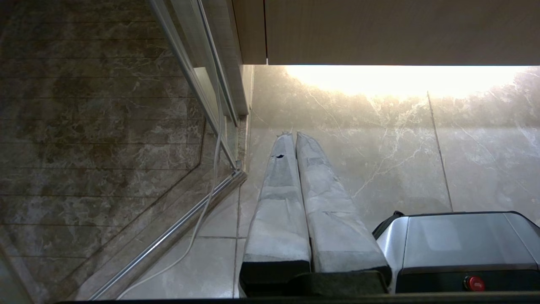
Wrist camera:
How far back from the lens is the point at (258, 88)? Approximately 89.7 cm.
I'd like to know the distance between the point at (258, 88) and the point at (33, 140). Approximately 69.5 cm.
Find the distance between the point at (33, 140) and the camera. Approximately 83.2 cm.
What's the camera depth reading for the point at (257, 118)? Approximately 86.1 cm.
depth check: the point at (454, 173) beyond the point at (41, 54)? No.
